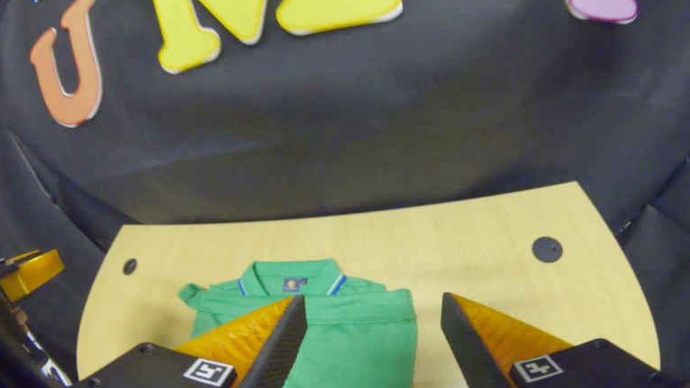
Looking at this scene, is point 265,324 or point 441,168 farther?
point 441,168

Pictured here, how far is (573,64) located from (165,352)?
19.81 inches

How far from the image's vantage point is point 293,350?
11.8 cm

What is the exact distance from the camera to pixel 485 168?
0.44 m

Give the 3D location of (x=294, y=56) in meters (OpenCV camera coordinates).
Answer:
(-0.065, -0.189, 0.313)

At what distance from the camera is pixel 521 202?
18.03 inches

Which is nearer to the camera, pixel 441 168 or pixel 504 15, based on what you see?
pixel 504 15

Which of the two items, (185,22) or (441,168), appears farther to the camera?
(441,168)

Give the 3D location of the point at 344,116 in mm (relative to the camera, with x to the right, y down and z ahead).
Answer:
(-2, -116, 373)

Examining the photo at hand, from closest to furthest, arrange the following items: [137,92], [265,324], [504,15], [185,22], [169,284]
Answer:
[265,324], [504,15], [185,22], [137,92], [169,284]

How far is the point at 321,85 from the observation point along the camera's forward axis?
339 millimetres

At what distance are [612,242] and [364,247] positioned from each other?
0.44 metres

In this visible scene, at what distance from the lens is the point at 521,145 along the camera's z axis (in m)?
0.39

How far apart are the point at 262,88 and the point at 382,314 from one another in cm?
37.9

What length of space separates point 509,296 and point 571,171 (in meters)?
0.30

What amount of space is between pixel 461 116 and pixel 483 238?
0.731 feet

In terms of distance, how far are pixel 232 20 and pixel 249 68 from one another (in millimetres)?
79

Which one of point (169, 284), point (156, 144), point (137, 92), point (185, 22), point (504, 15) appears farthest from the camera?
point (169, 284)

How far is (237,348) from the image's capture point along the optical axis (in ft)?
0.30

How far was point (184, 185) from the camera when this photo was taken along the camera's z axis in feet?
1.60

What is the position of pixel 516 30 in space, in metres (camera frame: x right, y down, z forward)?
(0.206, -0.225, 0.252)

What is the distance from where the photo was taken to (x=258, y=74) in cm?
33.2

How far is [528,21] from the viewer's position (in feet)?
0.78
